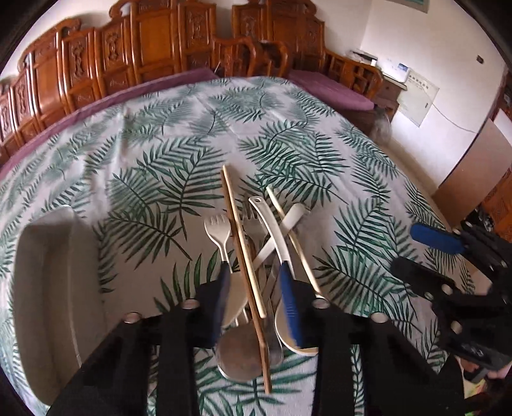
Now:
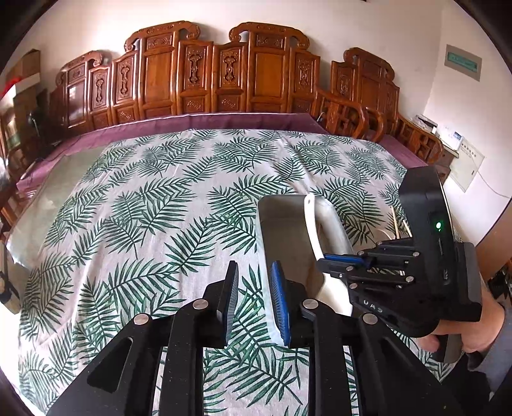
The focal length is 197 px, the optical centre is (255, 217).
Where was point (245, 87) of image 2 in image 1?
[131, 61]
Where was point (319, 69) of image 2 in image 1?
[216, 17]
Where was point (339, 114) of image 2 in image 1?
[234, 57]
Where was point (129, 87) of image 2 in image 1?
[27, 104]
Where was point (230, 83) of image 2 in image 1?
[115, 62]
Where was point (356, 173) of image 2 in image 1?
[208, 122]
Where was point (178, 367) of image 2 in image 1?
on the gripper
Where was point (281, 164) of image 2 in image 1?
[98, 150]
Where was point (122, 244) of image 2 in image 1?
out of view
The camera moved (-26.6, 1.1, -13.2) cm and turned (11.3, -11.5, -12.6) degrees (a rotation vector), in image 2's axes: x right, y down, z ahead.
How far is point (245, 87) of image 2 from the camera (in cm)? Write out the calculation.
Same point in image 1: (131, 61)
Lens distortion: too large to triangulate
Estimated depth ~ 103.1 cm
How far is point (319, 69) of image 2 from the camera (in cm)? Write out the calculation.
Same point in image 1: (216, 17)
Lens distortion: too large to triangulate
Estimated depth ~ 100.1 cm
